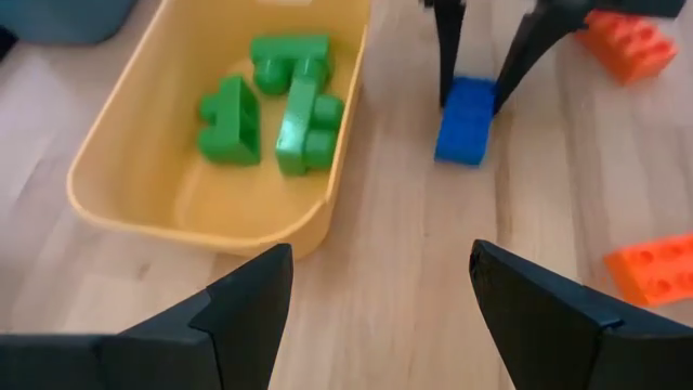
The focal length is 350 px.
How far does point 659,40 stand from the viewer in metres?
0.25

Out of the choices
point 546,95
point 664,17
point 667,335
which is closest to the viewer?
point 667,335

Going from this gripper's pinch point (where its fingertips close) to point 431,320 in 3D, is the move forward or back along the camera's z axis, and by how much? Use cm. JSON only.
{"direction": "forward", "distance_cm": 10.7}

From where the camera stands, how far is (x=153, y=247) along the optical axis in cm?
25.7

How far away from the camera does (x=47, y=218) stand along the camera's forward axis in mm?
278

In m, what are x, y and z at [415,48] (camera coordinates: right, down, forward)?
(0.058, -0.132, 0.306)

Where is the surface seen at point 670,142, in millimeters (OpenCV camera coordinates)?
(227, -40, 245)

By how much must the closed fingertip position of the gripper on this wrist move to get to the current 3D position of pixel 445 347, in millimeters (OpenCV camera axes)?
(48, 70, 100)

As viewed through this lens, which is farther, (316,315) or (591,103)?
(591,103)

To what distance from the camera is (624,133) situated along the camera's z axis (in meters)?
0.25

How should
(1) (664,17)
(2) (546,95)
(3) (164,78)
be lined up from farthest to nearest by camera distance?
(2) (546,95)
(3) (164,78)
(1) (664,17)

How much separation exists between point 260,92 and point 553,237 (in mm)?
249

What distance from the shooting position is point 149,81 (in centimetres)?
23.6

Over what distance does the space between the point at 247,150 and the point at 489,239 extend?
0.18m

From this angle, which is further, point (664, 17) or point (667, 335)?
point (664, 17)

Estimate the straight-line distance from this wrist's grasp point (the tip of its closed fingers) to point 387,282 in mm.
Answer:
125

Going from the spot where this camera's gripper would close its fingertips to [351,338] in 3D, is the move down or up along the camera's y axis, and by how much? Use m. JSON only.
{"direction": "down", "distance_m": 0.068}

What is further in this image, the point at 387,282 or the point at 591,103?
the point at 591,103

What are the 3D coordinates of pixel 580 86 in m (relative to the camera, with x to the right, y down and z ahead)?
(0.182, -0.088, 0.272)

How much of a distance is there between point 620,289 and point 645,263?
0.068 feet

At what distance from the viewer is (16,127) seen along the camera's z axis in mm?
321

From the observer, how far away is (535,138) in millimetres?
259

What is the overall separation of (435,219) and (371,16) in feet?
0.68

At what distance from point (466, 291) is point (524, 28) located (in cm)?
17.1

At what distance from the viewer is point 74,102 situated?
1.072 ft

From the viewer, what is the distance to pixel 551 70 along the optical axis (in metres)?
0.28

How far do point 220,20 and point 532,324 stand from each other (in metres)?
0.30
